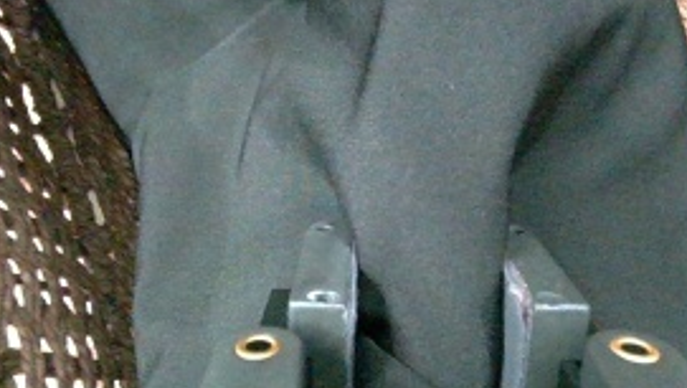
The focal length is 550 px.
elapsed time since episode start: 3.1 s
Is the gap between the camera and the cloth seen at (457, 92) smaller than 0.06 m?
=> Nope
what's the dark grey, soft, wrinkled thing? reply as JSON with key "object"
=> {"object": "cloth"}
Now determine: point (19, 277) or point (508, 201), which is farther from the camera?
=> point (19, 277)
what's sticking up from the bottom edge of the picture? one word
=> Gripper
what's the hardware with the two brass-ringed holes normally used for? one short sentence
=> It's used for grasping and holding objects.
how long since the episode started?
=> 3.1 seconds
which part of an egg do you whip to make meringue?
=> The egg white
